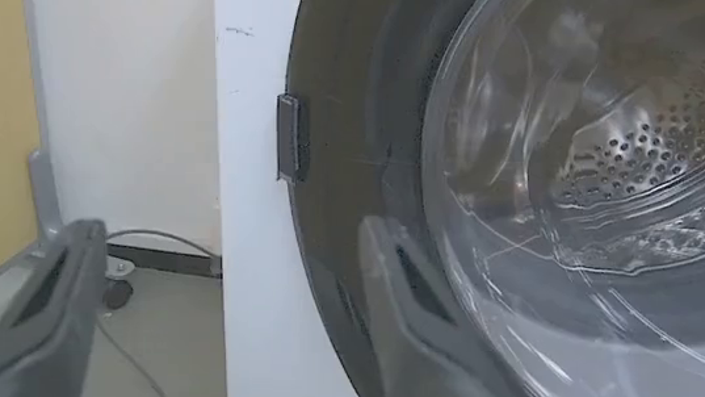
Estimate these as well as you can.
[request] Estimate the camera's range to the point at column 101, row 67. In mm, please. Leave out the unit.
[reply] 1051
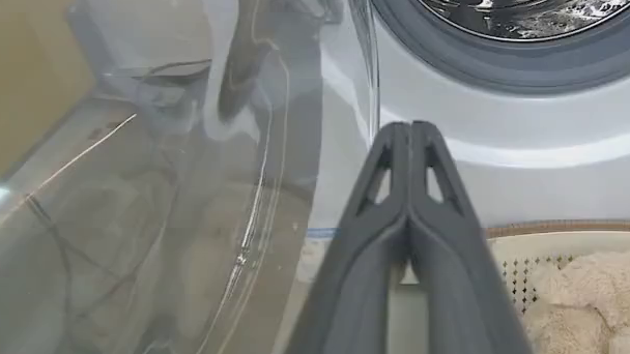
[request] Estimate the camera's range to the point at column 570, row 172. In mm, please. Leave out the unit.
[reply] 496
